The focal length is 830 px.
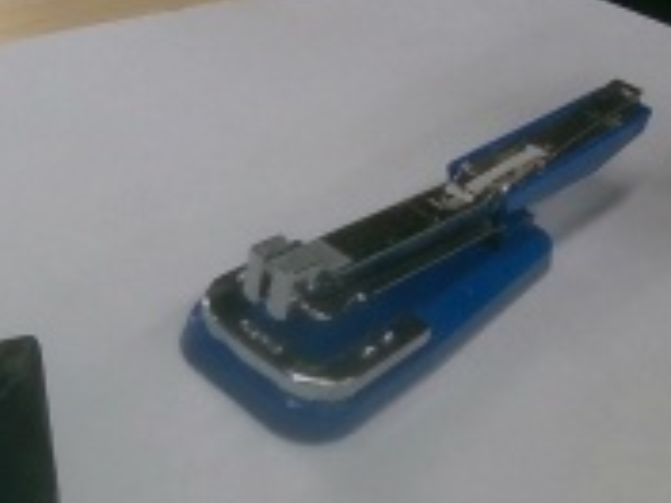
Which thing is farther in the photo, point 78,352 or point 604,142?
point 604,142

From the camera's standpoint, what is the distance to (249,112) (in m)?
0.36

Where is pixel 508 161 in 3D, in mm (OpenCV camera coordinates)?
(60, -31, 288)

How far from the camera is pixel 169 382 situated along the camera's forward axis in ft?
0.72

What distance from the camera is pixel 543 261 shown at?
28.9cm

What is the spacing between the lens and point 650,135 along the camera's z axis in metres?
0.41

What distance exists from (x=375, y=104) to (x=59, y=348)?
210mm

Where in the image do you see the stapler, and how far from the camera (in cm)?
(398, 268), 23.8 cm

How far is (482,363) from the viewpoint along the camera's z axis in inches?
9.77

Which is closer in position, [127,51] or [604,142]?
[604,142]

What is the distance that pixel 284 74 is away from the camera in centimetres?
39.6

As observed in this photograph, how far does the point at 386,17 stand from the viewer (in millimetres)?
485

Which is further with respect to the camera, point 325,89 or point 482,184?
point 325,89

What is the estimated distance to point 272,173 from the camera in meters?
0.32

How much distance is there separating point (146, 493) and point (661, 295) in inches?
7.78

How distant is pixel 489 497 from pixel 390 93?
0.24 m

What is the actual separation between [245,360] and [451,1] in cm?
37.4

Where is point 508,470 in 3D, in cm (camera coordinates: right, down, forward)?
(4.6, 5.8, 21.5)
